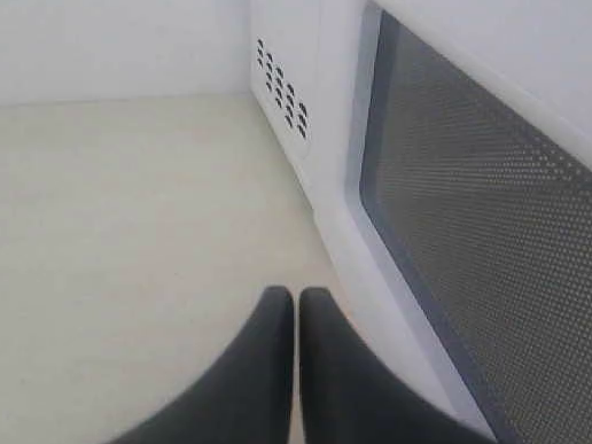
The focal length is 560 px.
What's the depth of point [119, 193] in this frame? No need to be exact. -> about 477mm
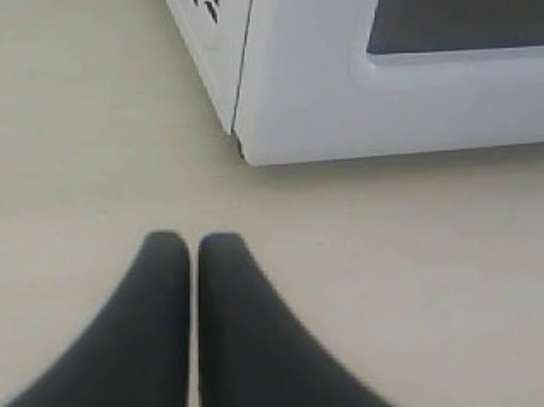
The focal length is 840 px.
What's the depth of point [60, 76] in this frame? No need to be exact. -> about 485mm
